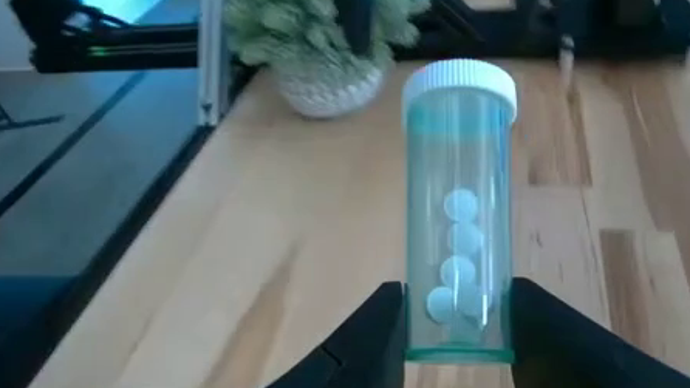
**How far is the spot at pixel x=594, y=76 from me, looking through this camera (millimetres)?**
421 millimetres

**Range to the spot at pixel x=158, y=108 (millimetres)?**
520 millimetres

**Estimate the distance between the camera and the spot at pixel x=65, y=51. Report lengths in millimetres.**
617 millimetres

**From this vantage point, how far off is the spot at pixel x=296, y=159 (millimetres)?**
409 millimetres

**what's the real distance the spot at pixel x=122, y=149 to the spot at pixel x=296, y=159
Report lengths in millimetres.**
172 millimetres

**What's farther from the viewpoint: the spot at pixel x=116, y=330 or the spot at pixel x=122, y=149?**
the spot at pixel x=122, y=149

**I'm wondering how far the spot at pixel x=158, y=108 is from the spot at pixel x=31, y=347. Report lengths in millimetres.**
268 millimetres

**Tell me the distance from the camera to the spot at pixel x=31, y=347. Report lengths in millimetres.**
315 millimetres

